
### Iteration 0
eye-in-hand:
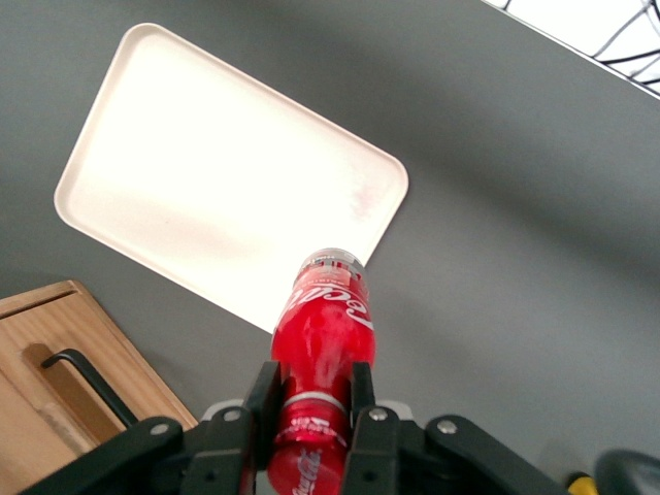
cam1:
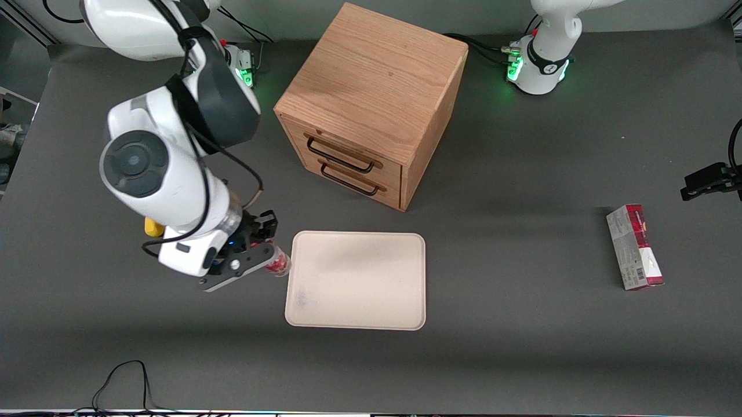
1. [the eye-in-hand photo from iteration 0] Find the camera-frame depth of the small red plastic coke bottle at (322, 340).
Roughly 0.160 m.
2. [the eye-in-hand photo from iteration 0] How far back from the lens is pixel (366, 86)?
Roughly 0.472 m.

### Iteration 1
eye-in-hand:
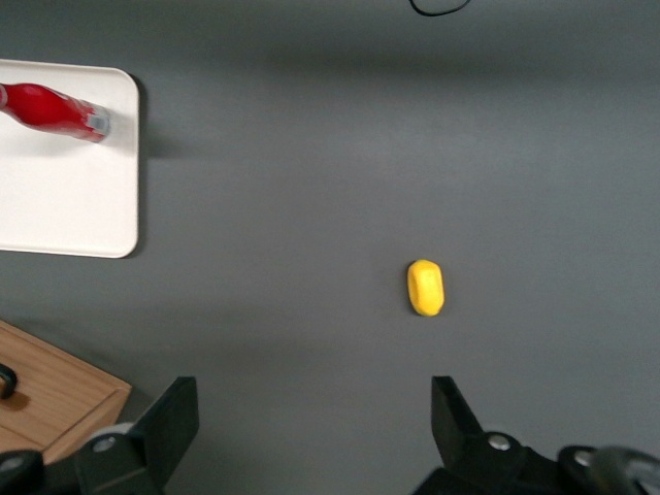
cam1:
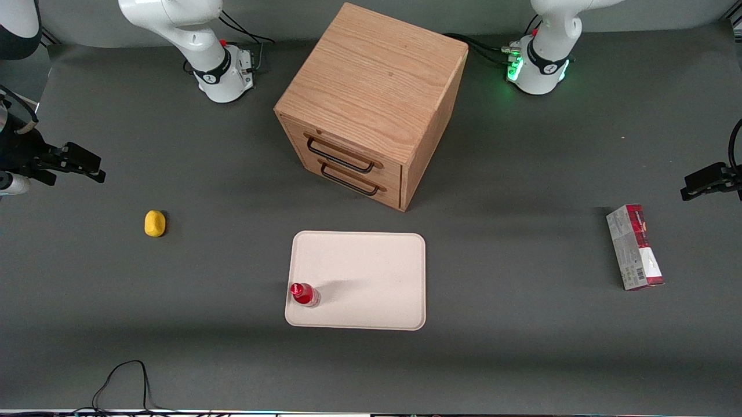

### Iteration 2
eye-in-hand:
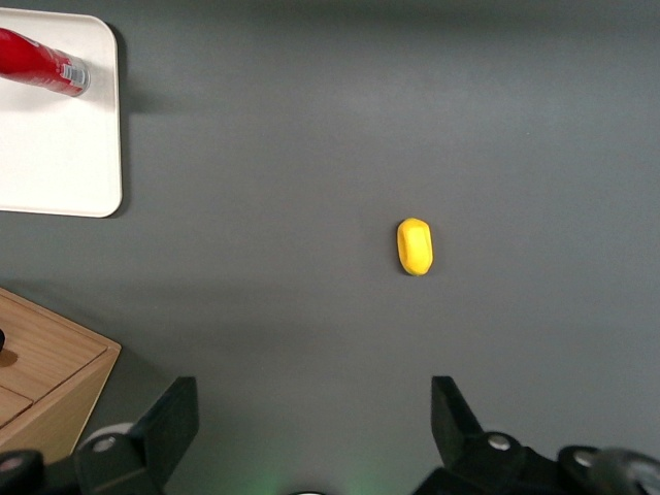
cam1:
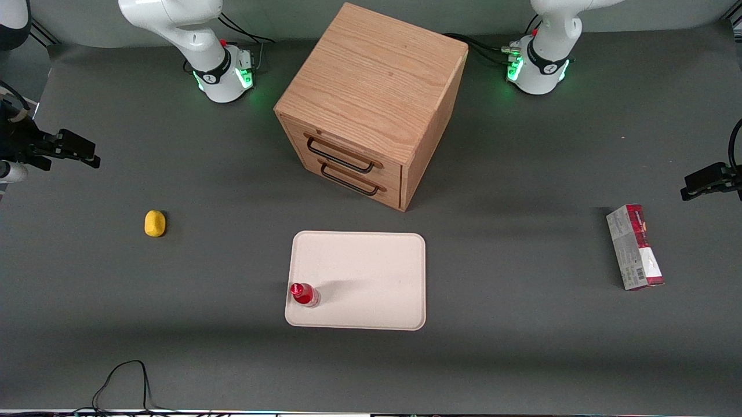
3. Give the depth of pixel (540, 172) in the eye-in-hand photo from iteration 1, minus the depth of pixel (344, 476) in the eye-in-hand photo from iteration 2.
-0.096 m.
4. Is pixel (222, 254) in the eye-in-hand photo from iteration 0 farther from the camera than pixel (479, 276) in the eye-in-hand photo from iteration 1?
No.
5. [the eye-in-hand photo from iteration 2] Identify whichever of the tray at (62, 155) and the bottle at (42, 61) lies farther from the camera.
The tray.
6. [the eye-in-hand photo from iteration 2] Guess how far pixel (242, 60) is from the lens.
Roughly 0.538 m.
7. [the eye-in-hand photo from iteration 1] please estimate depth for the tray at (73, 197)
Roughly 0.576 m.
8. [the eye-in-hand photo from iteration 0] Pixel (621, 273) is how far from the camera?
Roughly 0.503 m.
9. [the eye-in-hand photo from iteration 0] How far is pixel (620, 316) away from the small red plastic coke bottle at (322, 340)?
Roughly 0.517 m.
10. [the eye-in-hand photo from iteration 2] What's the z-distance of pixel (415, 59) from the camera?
Roughly 0.542 m.
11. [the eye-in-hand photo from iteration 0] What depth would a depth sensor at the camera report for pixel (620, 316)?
Roughly 0.511 m.
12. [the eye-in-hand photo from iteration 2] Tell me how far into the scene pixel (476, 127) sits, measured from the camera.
Roughly 0.562 m.
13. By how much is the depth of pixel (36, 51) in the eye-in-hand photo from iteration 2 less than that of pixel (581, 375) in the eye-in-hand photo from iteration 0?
0.074 m.
